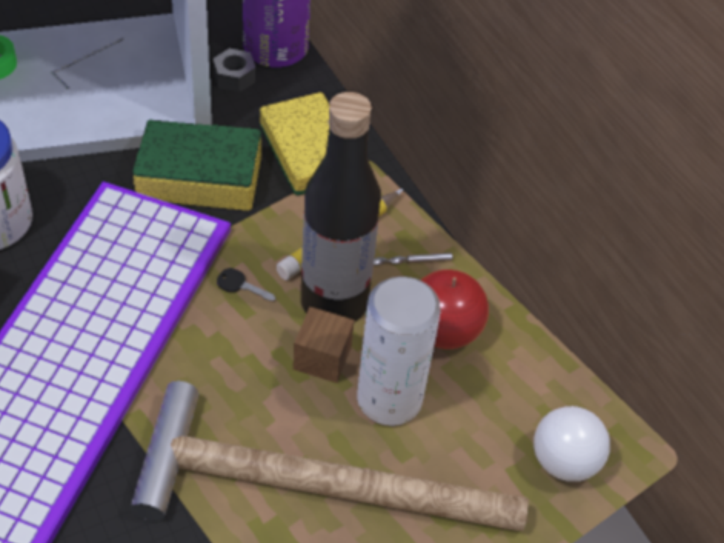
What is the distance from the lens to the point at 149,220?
105.4 centimetres

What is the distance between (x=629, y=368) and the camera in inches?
62.14

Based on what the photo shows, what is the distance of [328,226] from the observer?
91.5 centimetres

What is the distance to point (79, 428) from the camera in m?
0.917

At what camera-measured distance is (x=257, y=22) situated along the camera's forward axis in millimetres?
1167

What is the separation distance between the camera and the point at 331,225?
0.913 m

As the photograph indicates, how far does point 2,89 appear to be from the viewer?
3.765ft

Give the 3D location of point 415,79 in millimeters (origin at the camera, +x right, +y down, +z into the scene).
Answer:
(84, -301, 1859)

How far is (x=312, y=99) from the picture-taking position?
115.1 cm

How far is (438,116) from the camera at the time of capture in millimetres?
1831
